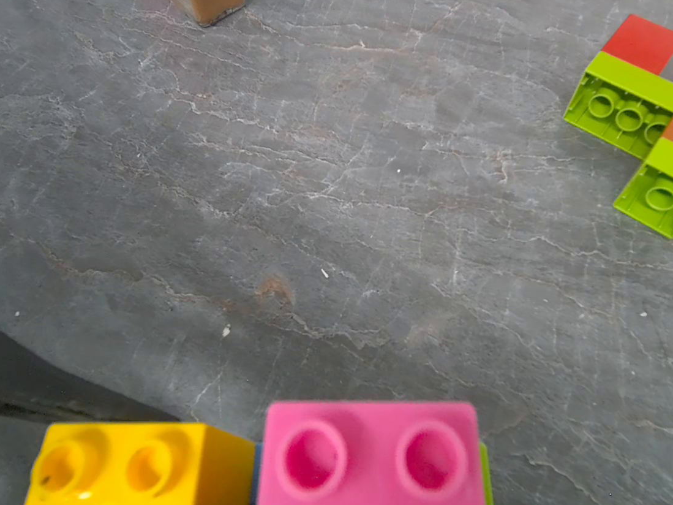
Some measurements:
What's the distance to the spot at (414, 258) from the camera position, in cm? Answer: 20.4
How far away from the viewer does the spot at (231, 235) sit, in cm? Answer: 22.1
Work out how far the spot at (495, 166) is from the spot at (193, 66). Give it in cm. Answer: 20.8
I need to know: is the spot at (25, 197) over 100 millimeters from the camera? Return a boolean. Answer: true
